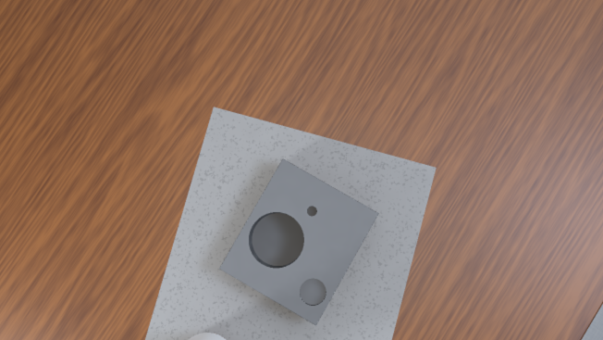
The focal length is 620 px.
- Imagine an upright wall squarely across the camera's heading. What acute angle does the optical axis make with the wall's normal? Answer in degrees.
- 84°
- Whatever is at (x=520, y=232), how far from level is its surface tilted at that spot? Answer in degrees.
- 0°
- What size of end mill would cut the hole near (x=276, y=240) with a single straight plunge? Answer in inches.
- 2 inches
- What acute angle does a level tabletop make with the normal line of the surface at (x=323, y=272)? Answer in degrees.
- 90°
